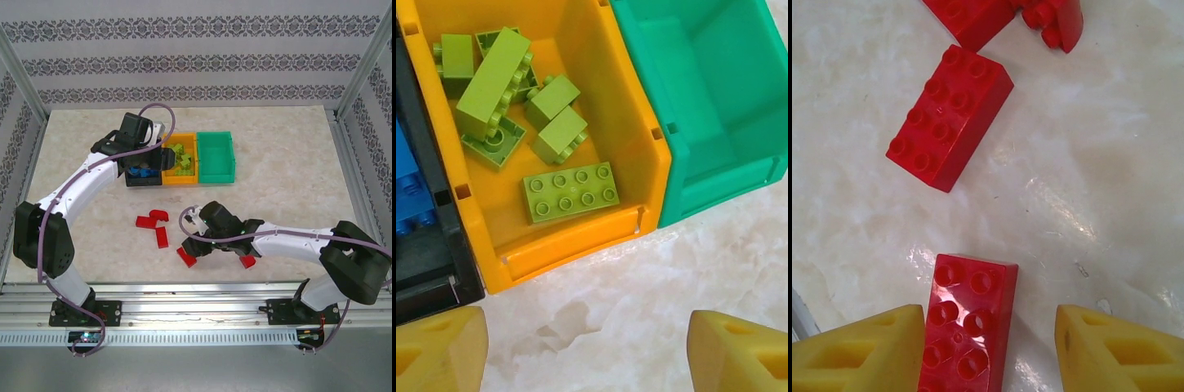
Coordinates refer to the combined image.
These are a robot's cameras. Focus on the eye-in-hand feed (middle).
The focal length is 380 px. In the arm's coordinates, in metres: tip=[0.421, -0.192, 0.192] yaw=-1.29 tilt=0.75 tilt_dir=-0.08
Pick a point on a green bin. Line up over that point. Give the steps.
Green bin: at (735, 173)
Where the gripper would land: (506, 298)
Offset right in the image ≈ 0.153 m
Offset up in the image ≈ 0.089 m
Image right, in the arm's axes = (cos(yaw), sin(yaw)) = (cos(-1.29), sin(-1.29)) = (0.277, -0.961)
Image up, in the arm's axes = (-sin(yaw), cos(yaw)) = (0.961, 0.277)
Move = offset right · image right + offset up · image up = 0.153 · (0.277, -0.961) + 0.089 · (0.961, 0.277) = (0.128, -0.122) m
New position = tip + move = (0.421, -0.192) + (0.128, -0.122) = (0.549, -0.314) m
Distance to move = √(0.128² + (-0.122)²) = 0.177 m
Already lined up (within 0.02 m)? 0.177 ≥ 0.02, so no
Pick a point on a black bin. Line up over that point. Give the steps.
Black bin: at (430, 288)
Where the gripper would land: (506, 298)
Offset right in the image ≈ -0.047 m
Offset up in the image ≈ 0.007 m
Image right, in the arm's axes = (cos(yaw), sin(yaw)) = (cos(-1.29), sin(-1.29)) = (0.277, -0.961)
Image up, in the arm's axes = (-sin(yaw), cos(yaw)) = (0.961, 0.277)
Move = offset right · image right + offset up · image up = -0.047 · (0.277, -0.961) + 0.007 · (0.961, 0.277) = (-0.006, 0.047) m
New position = tip + move = (0.421, -0.192) + (-0.006, 0.047) = (0.415, -0.145) m
Distance to move = √((-0.006)² + 0.047²) = 0.047 m
Already lined up (within 0.02 m)? 0.047 ≥ 0.02, so no
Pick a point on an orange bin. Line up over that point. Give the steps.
Orange bin: at (572, 235)
Where the gripper would land: (506, 298)
Offset right in the image ≈ 0.032 m
Offset up in the image ≈ 0.039 m
Image right, in the arm's axes = (cos(yaw), sin(yaw)) = (cos(-1.29), sin(-1.29)) = (0.277, -0.961)
Image up, in the arm's axes = (-sin(yaw), cos(yaw)) = (0.961, 0.277)
Move = offset right · image right + offset up · image up = 0.032 · (0.277, -0.961) + 0.039 · (0.961, 0.277) = (0.046, -0.020) m
New position = tip + move = (0.421, -0.192) + (0.046, -0.020) = (0.467, -0.212) m
Distance to move = √(0.046² + (-0.020)²) = 0.050 m
Already lined up (within 0.02 m)? 0.050 ≥ 0.02, so no
